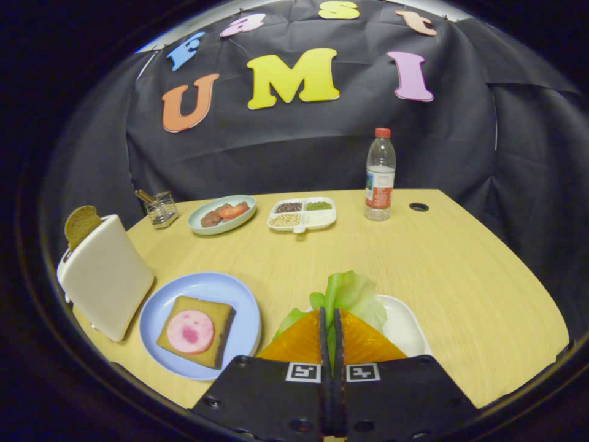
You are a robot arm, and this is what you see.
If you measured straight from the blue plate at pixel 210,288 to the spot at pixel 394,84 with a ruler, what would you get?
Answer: about 88.7 cm
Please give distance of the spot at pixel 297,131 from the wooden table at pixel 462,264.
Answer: about 70.1 cm
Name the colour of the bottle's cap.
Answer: Red
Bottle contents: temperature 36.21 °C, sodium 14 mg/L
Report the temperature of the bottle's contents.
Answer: The temperature of the bottle's contents is 36.21 °C.
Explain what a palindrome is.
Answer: A palindrome is a word or phrase that reads the same forwards and backwards, such as "level".
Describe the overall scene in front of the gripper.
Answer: A light wood-topped table is set with food items, including a plate with bread and a pink round slice, a leafy green piece, a divided tray and a bottle. A white toaster-like appliance stands at the left edge. Behind the table hangs a dark cloth decorated with large colourful letters.
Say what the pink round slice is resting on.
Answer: The pink round slice is resting on a square piece of bread on a blue plate.
